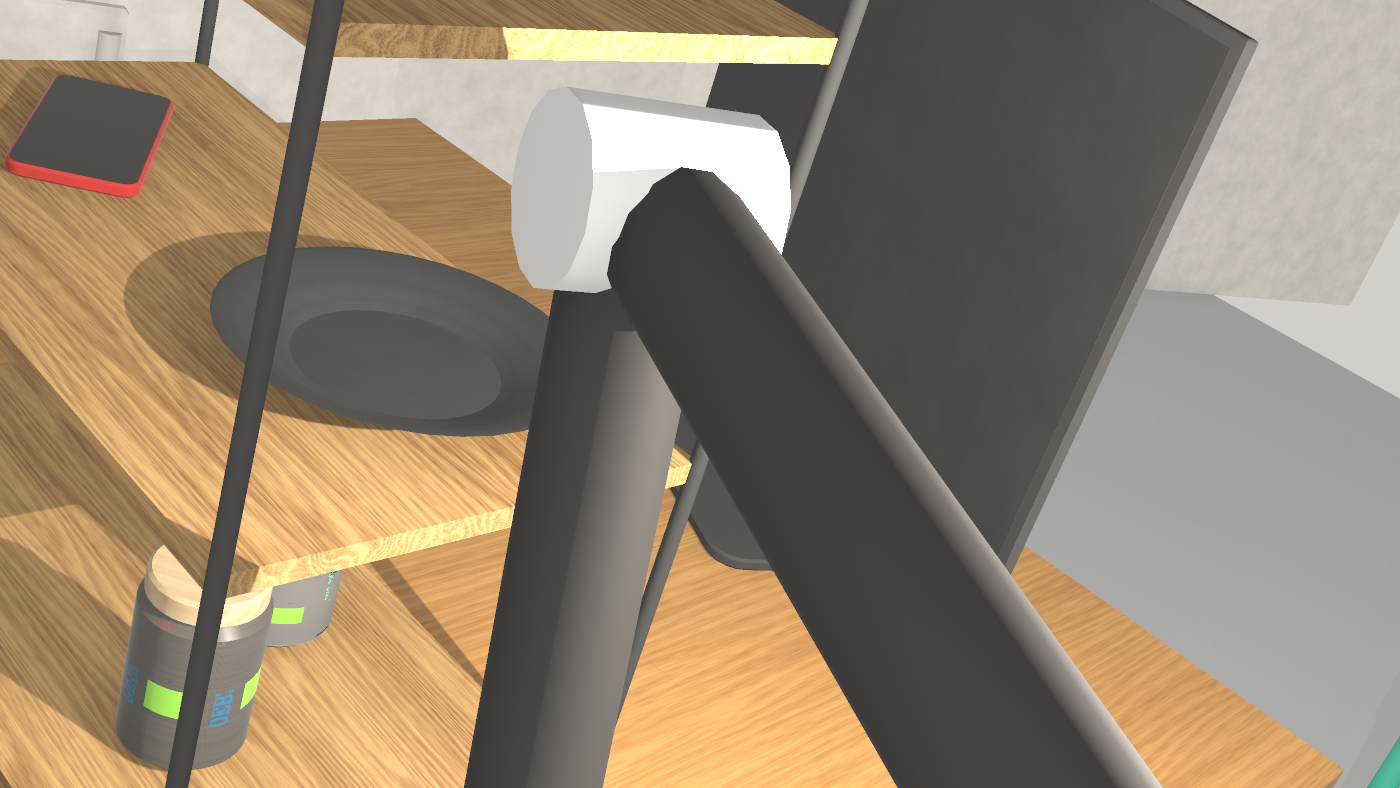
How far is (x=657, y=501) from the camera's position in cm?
55.6

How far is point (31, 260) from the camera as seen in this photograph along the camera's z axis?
0.806 metres

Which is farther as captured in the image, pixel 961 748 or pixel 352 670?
pixel 352 670

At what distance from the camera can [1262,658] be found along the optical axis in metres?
3.198

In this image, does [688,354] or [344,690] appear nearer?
[688,354]

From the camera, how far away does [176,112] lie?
1022 mm

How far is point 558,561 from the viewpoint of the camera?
54.7cm

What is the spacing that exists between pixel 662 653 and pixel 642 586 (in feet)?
1.749

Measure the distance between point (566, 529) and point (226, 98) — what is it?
24.99 inches

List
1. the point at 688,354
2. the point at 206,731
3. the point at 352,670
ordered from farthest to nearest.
the point at 352,670, the point at 206,731, the point at 688,354

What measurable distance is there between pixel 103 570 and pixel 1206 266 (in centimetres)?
455.5

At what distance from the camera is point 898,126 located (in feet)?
3.824

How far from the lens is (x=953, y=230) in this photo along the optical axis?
3.591ft

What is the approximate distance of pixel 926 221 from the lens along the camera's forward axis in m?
1.124

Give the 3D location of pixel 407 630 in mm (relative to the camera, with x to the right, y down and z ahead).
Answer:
(-183, 148, 1010)

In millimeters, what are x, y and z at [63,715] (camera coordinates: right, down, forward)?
(-340, 172, 863)

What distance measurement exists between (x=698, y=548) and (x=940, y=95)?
0.377m

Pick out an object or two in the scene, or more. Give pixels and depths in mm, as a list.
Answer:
- plate (394,340): 836 mm
- monitor (987,219): 1061 mm
